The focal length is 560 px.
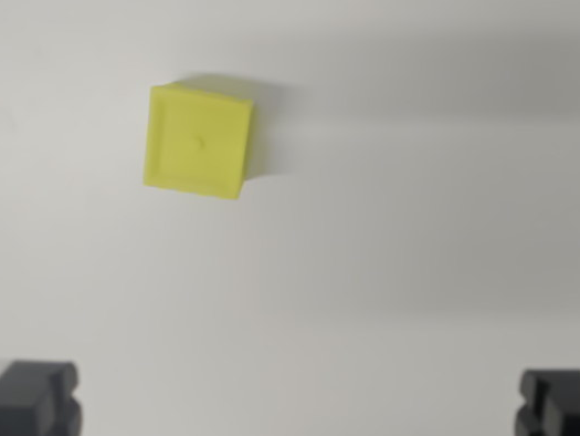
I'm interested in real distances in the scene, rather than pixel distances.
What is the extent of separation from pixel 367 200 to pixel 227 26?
0.142m

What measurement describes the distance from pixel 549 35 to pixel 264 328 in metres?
0.268

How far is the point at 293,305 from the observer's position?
1.297 ft

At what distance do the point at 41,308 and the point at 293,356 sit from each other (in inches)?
7.07

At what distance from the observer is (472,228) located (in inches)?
15.01

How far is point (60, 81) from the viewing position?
353mm

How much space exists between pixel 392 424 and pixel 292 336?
4.19 inches

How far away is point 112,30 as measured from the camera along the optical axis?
13.59 inches

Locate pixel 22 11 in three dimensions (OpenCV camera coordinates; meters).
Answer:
(-0.159, -0.122, 0.342)

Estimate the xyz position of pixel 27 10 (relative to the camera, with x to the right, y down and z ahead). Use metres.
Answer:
(-0.156, -0.123, 0.342)

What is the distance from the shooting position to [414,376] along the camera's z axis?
1.350 feet

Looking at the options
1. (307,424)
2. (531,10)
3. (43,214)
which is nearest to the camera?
(531,10)

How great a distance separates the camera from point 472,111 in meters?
0.360

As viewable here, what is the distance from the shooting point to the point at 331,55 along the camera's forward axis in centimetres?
35.1

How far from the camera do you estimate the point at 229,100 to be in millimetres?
319

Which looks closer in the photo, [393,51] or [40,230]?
[393,51]

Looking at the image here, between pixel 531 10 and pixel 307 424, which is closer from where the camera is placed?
pixel 531 10

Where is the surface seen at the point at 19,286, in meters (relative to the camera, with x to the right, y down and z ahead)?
(-0.185, 0.047, 0.389)

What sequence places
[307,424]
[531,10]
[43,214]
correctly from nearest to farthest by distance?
[531,10] < [43,214] < [307,424]

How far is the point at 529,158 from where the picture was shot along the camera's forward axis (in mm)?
369

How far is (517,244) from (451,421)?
146mm

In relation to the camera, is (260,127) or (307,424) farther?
(307,424)

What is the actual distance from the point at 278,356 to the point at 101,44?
0.239 m
